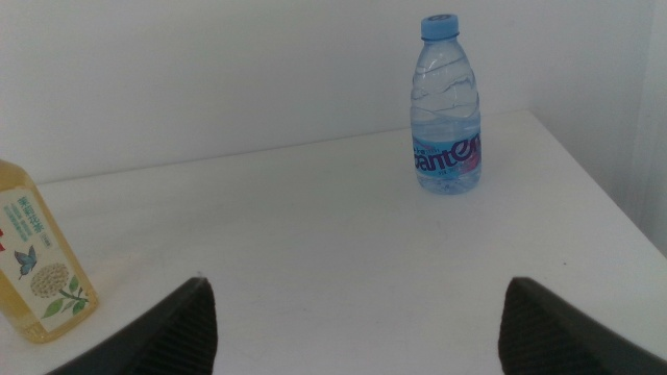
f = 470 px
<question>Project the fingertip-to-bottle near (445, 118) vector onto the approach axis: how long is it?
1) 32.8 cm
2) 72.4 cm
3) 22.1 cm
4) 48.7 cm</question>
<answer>1) 32.8 cm</answer>
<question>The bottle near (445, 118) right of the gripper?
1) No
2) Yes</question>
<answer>2) Yes</answer>
